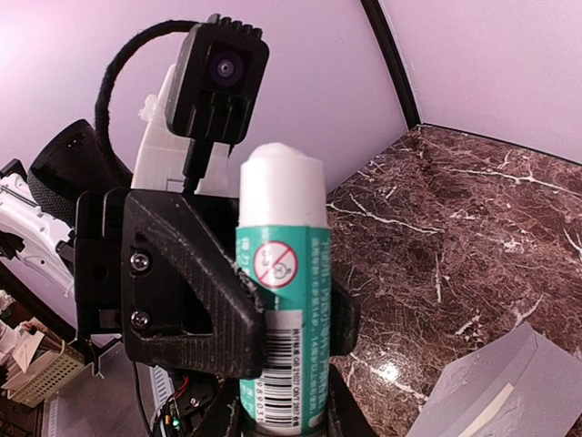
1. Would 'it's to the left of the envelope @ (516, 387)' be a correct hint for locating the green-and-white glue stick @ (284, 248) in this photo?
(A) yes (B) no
(A)
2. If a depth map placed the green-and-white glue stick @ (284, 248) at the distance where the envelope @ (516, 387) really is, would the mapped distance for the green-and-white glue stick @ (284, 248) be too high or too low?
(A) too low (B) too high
(B)
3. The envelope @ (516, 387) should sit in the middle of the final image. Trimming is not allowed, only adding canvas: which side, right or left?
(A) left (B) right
(B)
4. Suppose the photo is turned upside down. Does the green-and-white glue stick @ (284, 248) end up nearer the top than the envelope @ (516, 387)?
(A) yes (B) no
(B)
